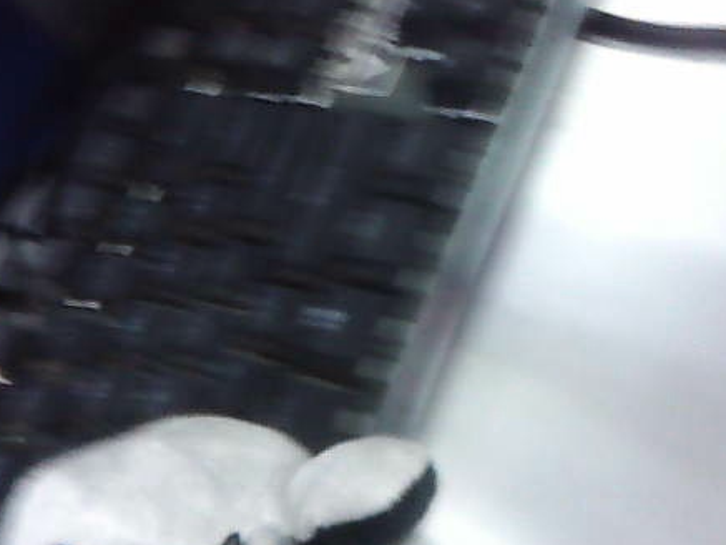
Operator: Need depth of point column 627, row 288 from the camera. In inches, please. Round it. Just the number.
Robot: 7
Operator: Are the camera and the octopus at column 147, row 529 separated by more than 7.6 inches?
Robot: no
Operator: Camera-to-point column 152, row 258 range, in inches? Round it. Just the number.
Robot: 8
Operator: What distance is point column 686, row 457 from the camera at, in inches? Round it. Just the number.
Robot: 6
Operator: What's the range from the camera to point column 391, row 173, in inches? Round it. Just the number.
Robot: 7
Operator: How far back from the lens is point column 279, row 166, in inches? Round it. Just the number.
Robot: 8
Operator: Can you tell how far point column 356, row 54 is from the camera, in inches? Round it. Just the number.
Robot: 9
